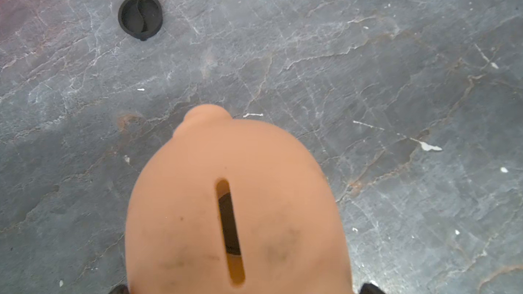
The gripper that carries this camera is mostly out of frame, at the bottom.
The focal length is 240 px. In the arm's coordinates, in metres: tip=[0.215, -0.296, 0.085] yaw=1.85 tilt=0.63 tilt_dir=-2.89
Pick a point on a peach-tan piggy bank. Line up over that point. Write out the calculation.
Peach-tan piggy bank: at (237, 233)
Spot straight below the gripper: (244, 290)
Offset right in the picture ≈ -0.003 m
Offset up in the picture ≈ 0.023 m
Picture right, in the arm's axes = (cos(yaw), sin(yaw)) = (cos(1.85), sin(1.85)) = (-0.276, 0.961)
Picture up, in the arm's axes = (-sin(yaw), cos(yaw)) = (-0.961, -0.276)
Move = offset right · picture right + offset up · picture up = -0.003 · (-0.276, 0.961) + 0.023 · (-0.961, -0.276) = (-0.021, -0.009) m
New position = tip + move = (0.215, -0.296) + (-0.021, -0.009) = (0.194, -0.305) m
Length of the move = √((-0.021)² + (-0.009)²) = 0.023 m
Lined up to begin with (within 0.02 m)? 0.023 ≥ 0.02, so no
